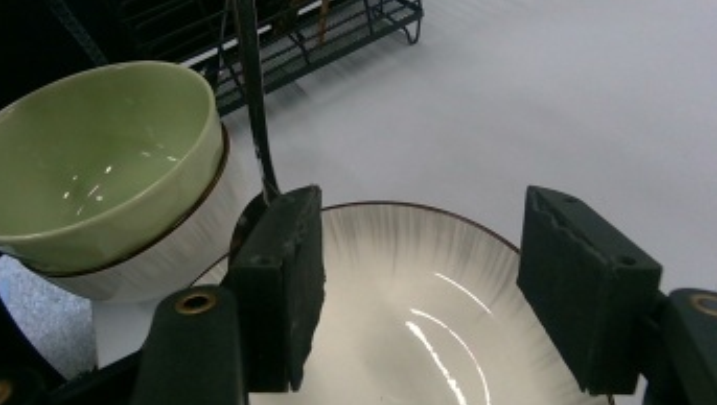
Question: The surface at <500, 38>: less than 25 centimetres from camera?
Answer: no

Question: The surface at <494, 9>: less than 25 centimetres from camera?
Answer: no

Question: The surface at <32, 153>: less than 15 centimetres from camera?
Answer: no

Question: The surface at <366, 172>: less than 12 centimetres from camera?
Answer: no

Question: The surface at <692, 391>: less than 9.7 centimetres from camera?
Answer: yes

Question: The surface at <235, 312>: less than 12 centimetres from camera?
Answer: yes

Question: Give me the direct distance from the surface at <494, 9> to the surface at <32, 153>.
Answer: approximately 34.9 centimetres

